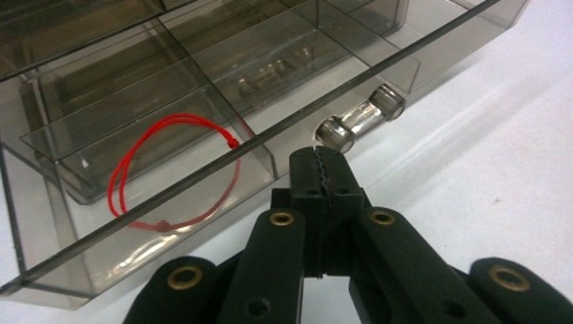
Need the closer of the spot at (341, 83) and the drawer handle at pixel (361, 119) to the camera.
The drawer handle at pixel (361, 119) is the nearer one.
